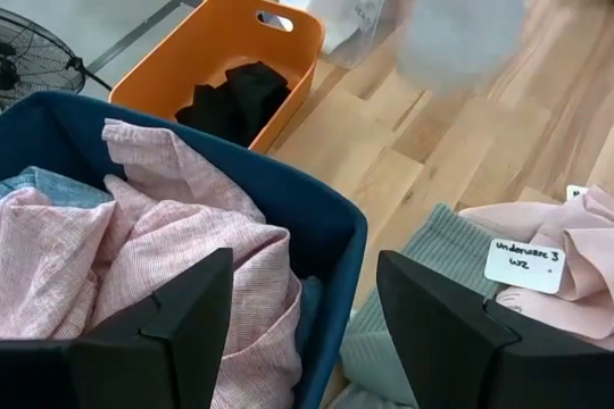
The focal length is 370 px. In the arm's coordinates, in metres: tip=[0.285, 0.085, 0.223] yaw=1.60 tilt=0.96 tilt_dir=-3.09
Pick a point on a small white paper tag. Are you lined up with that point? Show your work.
Small white paper tag: at (524, 265)
Spot straight below the gripper: (297, 350)
Offset right in the picture ≈ 0.184 m
Offset up in the picture ≈ 0.080 m
Picture right, in the arm's axes = (cos(yaw), sin(yaw)) = (cos(1.60), sin(1.60)) = (-0.029, 1.000)
Picture up, in the arm's axes = (-sin(yaw), cos(yaw)) = (-1.000, -0.029)
Move = offset right × picture right + offset up × picture up = 0.184 × (-0.029, 1.000) + 0.080 × (-1.000, -0.029) = (-0.085, 0.182) m
Target = tip + move = (0.285, 0.085) + (-0.085, 0.182) = (0.200, 0.267) m
Length of the move = √((-0.085)² + 0.182²) = 0.201 m
Lined up (within 0.02 m)? 0.201 ≥ 0.02, so no
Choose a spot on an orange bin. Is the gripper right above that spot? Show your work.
Orange bin: at (221, 40)
Spot straight below the gripper: (297, 350)
Offset right in the picture ≈ -0.074 m
Offset up in the picture ≈ 0.362 m
Picture right, in the arm's axes = (cos(yaw), sin(yaw)) = (cos(1.60), sin(1.60)) = (-0.029, 1.000)
Picture up, in the arm's axes = (-sin(yaw), cos(yaw)) = (-1.000, -0.029)
Move = offset right × picture right + offset up × picture up = -0.074 × (-0.029, 1.000) + 0.362 × (-1.000, -0.029) = (-0.360, -0.084) m
Target = tip + move = (0.285, 0.085) + (-0.360, -0.084) = (-0.075, 0.001) m
Length of the move = √((-0.360)² + (-0.084)²) = 0.370 m
Lined up (within 0.02 m)? 0.370 ≥ 0.02, so no
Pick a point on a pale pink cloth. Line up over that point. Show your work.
Pale pink cloth: at (3, 285)
Spot straight below the gripper: (297, 350)
Offset right in the picture ≈ -0.152 m
Offset up in the picture ≈ 0.028 m
Picture right, in the arm's axes = (cos(yaw), sin(yaw)) = (cos(1.60), sin(1.60)) = (-0.029, 1.000)
Picture up, in the arm's axes = (-sin(yaw), cos(yaw)) = (-1.000, -0.029)
Move = offset right × picture right + offset up × picture up = -0.152 × (-0.029, 1.000) + 0.028 × (-1.000, -0.029) = (-0.024, -0.153) m
Target = tip + move = (0.285, 0.085) + (-0.024, -0.153) = (0.261, -0.068) m
Length of the move = √((-0.024)² + (-0.153)²) = 0.155 m
Lined up to begin with (within 0.02 m)? 0.155 ≥ 0.02, so no
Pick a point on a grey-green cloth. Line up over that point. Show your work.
Grey-green cloth: at (448, 243)
Spot straight below the gripper: (297, 350)
Offset right in the picture ≈ 0.139 m
Offset up in the picture ≈ 0.112 m
Picture right, in the arm's axes = (cos(yaw), sin(yaw)) = (cos(1.60), sin(1.60)) = (-0.029, 1.000)
Picture up, in the arm's axes = (-sin(yaw), cos(yaw)) = (-1.000, -0.029)
Move = offset right × picture right + offset up × picture up = 0.139 × (-0.029, 1.000) + 0.112 × (-1.000, -0.029) = (-0.116, 0.136) m
Target = tip + move = (0.285, 0.085) + (-0.116, 0.136) = (0.169, 0.221) m
Length of the move = √((-0.116)² + 0.136²) = 0.179 m
Lined up to begin with (within 0.02 m)? 0.179 ≥ 0.02, so no
